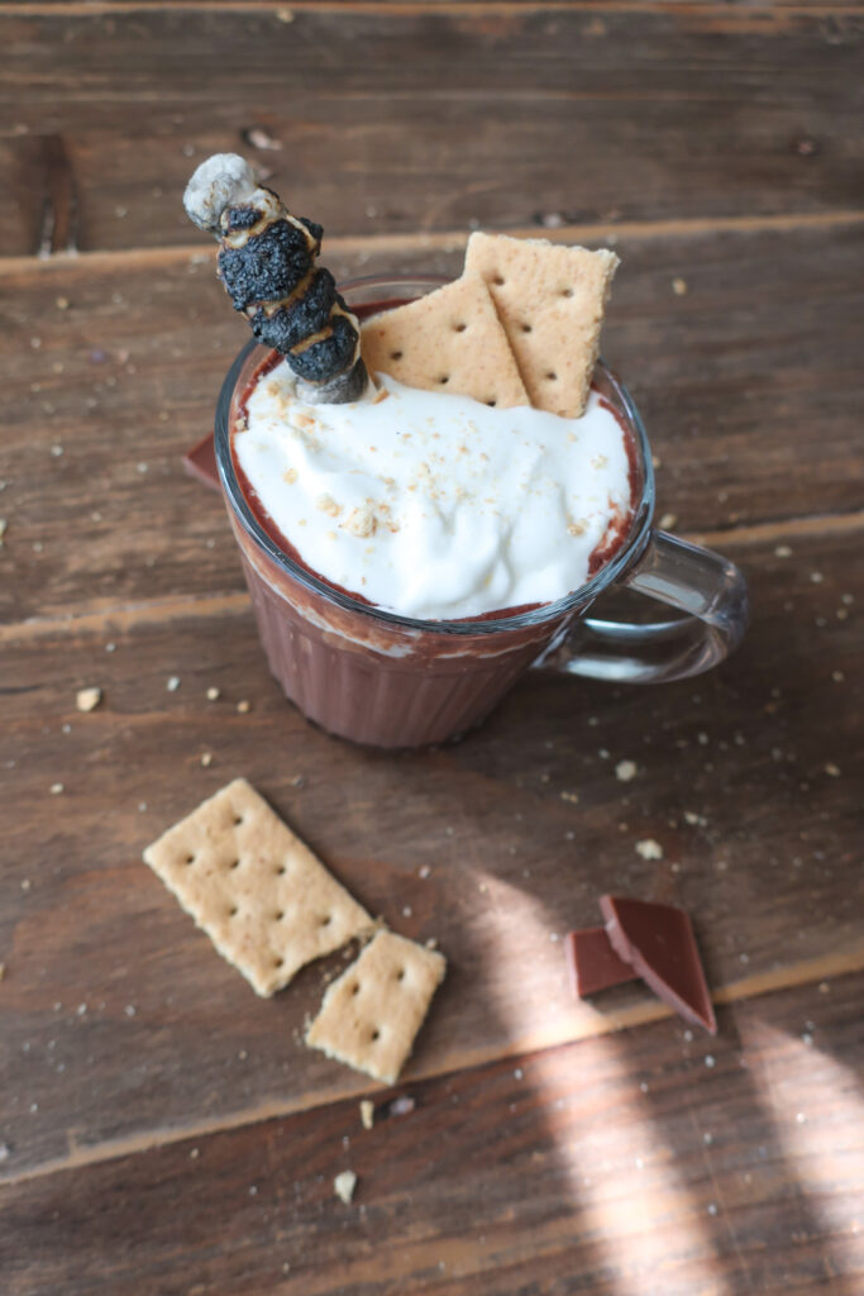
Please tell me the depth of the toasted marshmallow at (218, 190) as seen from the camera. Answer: Roughly 24.3 cm
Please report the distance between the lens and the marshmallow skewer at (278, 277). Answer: Roughly 24.6 cm
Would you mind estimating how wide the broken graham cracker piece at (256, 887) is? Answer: Roughly 3.2 cm
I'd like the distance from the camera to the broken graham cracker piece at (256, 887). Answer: Roughly 31.9 cm
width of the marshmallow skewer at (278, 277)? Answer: Roughly 2.0 cm
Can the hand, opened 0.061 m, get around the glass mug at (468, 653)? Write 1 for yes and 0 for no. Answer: 0
